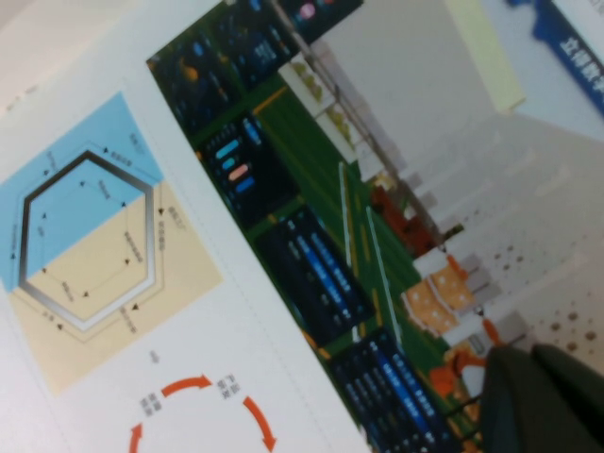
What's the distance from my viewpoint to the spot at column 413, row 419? About 13.5cm.
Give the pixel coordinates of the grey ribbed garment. Not visible.
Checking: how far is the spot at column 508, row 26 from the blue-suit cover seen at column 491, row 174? No blue-suit cover in this image.
